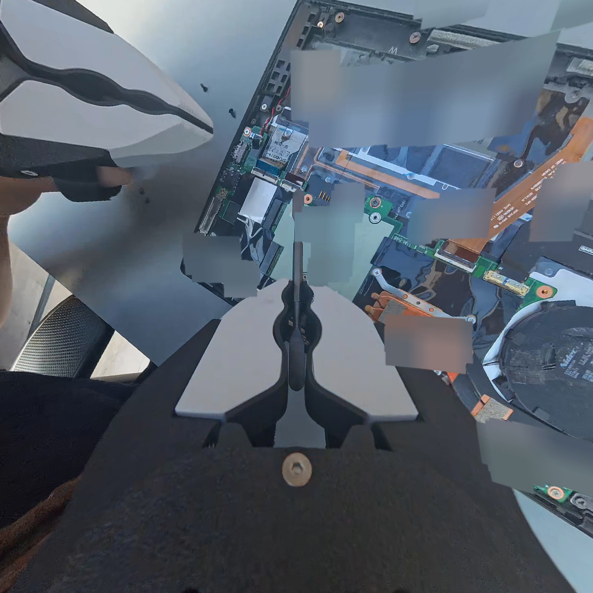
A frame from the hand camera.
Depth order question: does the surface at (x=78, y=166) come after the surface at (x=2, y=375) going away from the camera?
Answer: No.
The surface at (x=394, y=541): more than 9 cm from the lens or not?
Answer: No.
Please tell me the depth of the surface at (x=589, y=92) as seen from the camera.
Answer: About 12.5 cm.
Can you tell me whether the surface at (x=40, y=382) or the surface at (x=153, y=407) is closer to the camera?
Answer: The surface at (x=153, y=407).
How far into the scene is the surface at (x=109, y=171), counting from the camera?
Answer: About 14.5 cm.
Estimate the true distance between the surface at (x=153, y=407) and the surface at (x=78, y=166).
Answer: About 13.9 cm.
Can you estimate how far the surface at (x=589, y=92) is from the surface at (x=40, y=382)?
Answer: About 42.6 cm.
